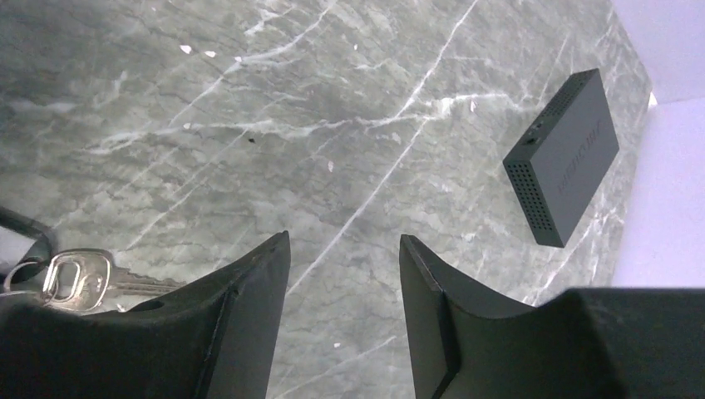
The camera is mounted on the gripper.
### For my depth test, please say which of the surface at (378, 352) and the black box located at (565, 158) is the farther object.
The black box located at (565, 158)

### How far is the surface at (571, 335) from me, looking through this camera (mm)?
35 millimeters

### Depth estimate for the silver key located at (79, 278), please. Measure in mm.
146 millimeters

### Work out how far the silver key located at (79, 278) is from the black box located at (565, 158). Measure in mm.
358 millimeters

### The surface at (231, 322): less than 200 millimeters from camera? Yes or no?
Yes

### Check whether the distance from the camera to the surface at (344, 364) is below 100 millimeters. Yes or no?
No

### depth from camera for the surface at (497, 92)
Measure in mm.
304 millimeters

### Tell me if the surface at (451, 270) is beyond 200 millimeters from the camera. Yes or no?
No

